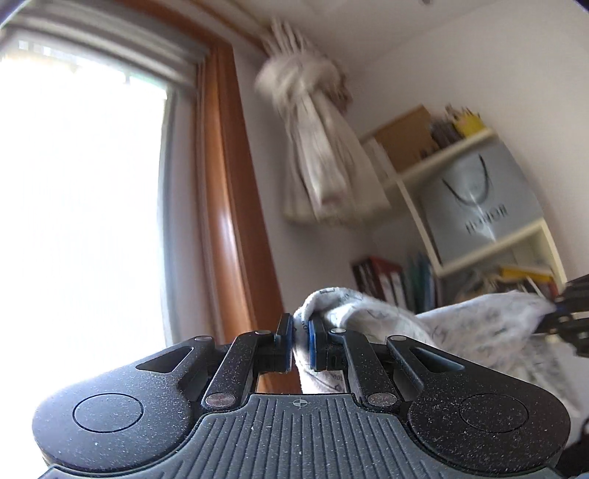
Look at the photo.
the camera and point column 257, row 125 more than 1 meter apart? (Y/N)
N
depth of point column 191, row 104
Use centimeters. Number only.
72.0
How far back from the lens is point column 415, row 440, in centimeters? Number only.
4.5
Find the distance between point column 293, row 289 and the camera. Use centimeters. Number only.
59.9
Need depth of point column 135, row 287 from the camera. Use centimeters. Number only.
46.1
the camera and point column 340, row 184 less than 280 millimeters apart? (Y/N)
N
